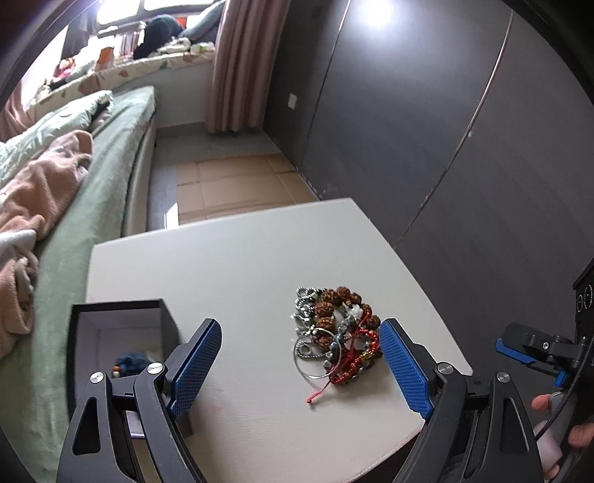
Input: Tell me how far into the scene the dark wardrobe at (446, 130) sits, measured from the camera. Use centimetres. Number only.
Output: 47.8
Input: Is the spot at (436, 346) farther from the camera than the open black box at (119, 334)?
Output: Yes
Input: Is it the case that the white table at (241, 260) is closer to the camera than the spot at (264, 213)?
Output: Yes
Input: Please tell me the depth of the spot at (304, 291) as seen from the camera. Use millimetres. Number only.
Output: 275
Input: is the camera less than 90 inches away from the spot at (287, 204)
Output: Yes
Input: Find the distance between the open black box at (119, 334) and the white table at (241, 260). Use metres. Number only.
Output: 0.178
